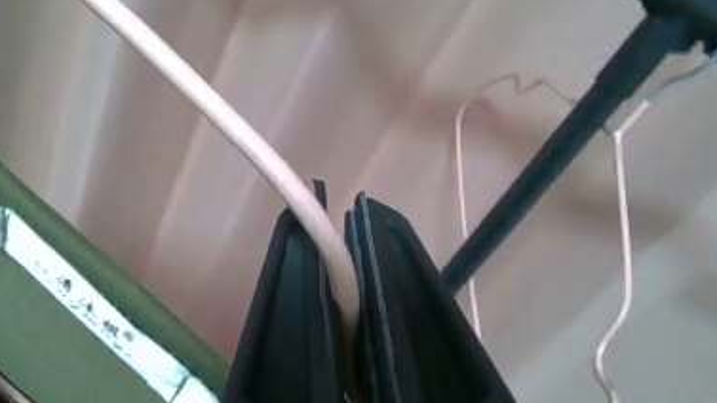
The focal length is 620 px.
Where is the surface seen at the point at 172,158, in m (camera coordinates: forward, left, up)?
(0.715, 0.220, 0.050)

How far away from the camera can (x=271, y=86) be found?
25.42 inches

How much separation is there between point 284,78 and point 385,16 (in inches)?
4.80

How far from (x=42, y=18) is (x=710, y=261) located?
2.425 feet

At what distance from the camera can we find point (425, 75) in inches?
23.76

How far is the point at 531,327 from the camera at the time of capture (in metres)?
0.76

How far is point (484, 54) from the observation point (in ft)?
1.91

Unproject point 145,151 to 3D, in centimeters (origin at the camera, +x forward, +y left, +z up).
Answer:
(72.0, 25.4, 5.9)

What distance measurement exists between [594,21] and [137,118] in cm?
47.8

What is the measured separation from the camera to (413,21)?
57.9cm

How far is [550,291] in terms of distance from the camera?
727mm

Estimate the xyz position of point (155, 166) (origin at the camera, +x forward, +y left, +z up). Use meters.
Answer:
(0.728, 0.245, 0.042)

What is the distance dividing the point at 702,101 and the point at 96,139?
2.082 ft

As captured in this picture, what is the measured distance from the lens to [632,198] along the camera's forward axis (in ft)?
2.14

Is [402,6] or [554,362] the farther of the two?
[554,362]

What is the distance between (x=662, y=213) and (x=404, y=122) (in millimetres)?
276

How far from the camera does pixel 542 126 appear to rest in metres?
0.61

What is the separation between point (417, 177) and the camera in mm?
668

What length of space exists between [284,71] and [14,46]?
1.010 feet
